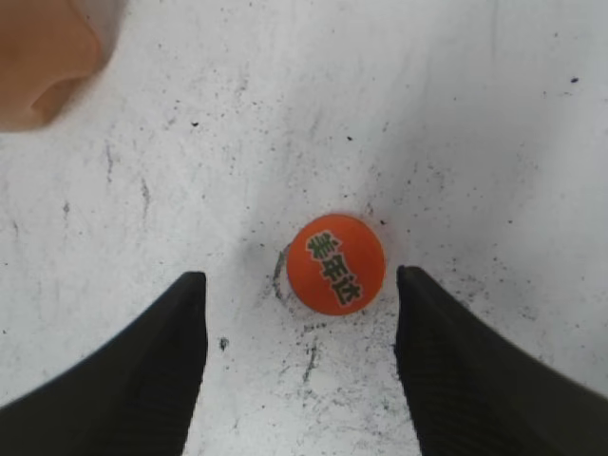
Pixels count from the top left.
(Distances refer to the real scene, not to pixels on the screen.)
how far apart the spot at (230,380) and the spot at (175,237)
approximately 1.9 in
What is the distance between the camera and the spot at (408,129)?
approximately 5.5 in
Of the spot at (563,163) and the spot at (102,87), which lies nearer to the camera?
the spot at (563,163)
I want to know how far the spot at (420,159) is from the camera.
approximately 5.5 in
How far does the spot at (230,380) lie from the point of view of this shot?
approximately 6.0 in
